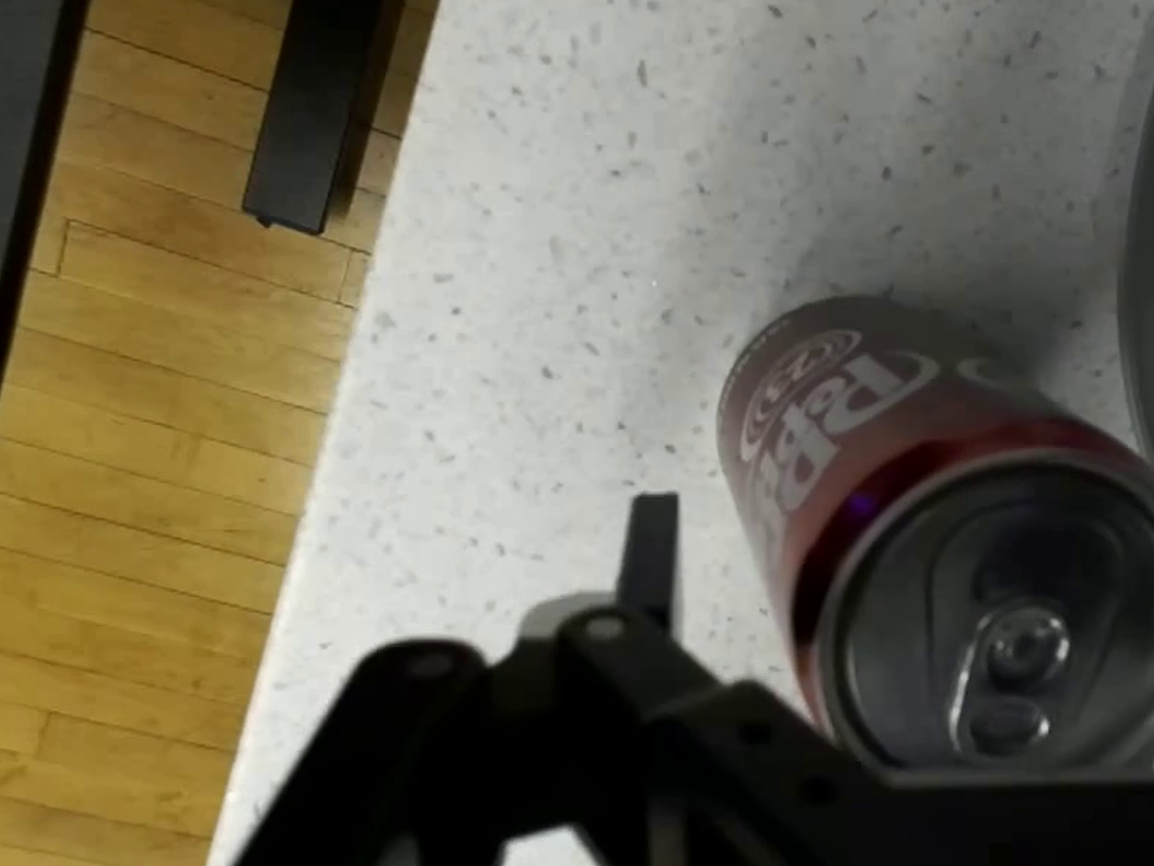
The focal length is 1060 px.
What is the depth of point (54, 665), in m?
1.135
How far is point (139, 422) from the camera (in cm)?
107.2
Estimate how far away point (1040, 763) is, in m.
0.141
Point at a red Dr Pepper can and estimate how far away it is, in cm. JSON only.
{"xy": [983, 557], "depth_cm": 13.3}
